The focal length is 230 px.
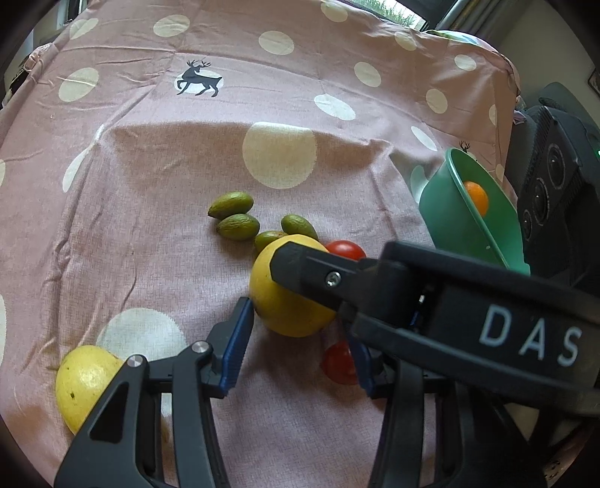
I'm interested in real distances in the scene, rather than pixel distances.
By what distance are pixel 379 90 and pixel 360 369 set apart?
495 millimetres

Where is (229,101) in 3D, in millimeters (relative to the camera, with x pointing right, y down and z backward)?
(-83, -167, -221)

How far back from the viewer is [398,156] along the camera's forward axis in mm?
224

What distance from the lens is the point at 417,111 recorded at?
1.329ft

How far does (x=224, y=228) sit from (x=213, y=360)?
0.09 meters

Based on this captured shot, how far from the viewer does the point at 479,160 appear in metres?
0.43

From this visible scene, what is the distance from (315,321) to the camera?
10.2 cm

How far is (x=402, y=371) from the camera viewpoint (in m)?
0.06

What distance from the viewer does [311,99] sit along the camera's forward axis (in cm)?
28.4

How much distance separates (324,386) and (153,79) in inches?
15.10

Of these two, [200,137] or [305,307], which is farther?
[200,137]

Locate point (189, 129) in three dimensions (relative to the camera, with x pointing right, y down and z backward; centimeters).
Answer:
(-9.1, -9.5, -15.5)

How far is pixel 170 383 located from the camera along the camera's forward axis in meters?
0.06

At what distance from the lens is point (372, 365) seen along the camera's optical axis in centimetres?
6.9

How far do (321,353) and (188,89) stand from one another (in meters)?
0.31

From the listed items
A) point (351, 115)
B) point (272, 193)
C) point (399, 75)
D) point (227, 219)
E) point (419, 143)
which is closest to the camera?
point (227, 219)

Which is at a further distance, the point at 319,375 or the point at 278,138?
the point at 278,138

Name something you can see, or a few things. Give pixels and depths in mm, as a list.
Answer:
- cloth (187, 149): 155 mm
- green bowl (450, 210): 165 mm
- large yellow citrus (284, 296): 99 mm
